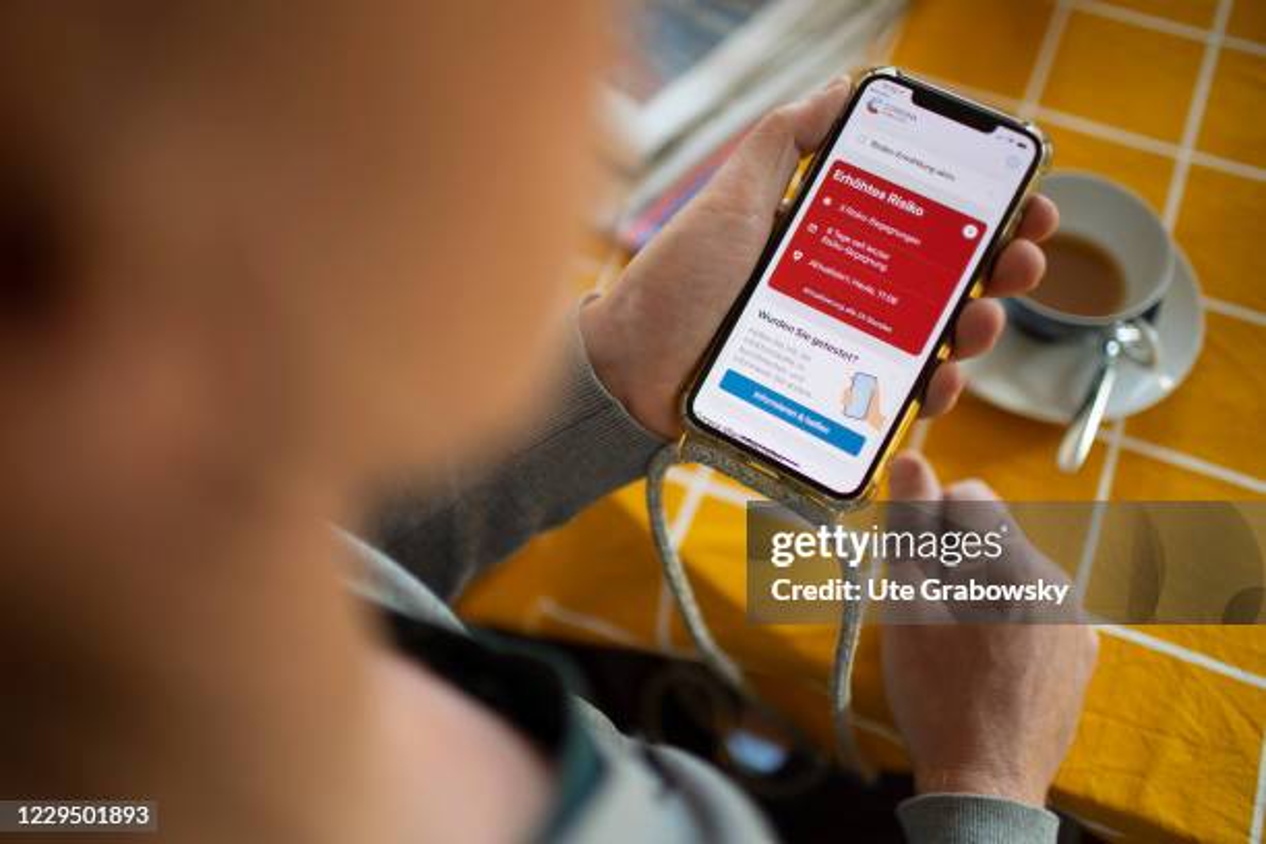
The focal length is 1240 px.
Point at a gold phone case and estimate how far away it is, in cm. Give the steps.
Location: (942, 352)
Opposite edges: (764, 489), (991, 108)
Size in the image = √((991 - 764)² + (489 - 108)²) = 443 px
True size ≈ 13.9 cm
Depth = focal length · true size / size in the image = 1240 · 13.9 / 443 = 38.9 cm
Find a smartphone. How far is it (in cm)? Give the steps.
Location: (865, 284)
Opposite edges: (758, 466), (969, 102)
Size in the image = √((969 - 758)² + (466 - 102)²) = 421 px
True size ≈ 13.4 cm
Depth = focal length · true size / size in the image = 1240 · 13.4 / 421 = 39.5 cm
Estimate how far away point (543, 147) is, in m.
0.193
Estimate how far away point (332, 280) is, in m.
0.186
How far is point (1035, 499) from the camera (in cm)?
40.1
